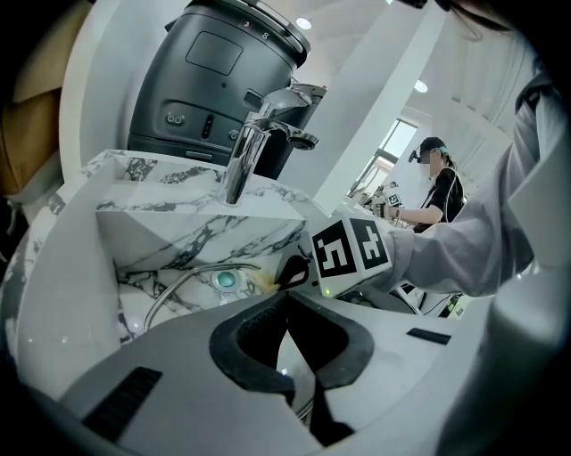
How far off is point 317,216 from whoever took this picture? 33.1 cm
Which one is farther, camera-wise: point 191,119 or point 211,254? point 191,119
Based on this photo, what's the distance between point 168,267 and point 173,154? 42.1 cm
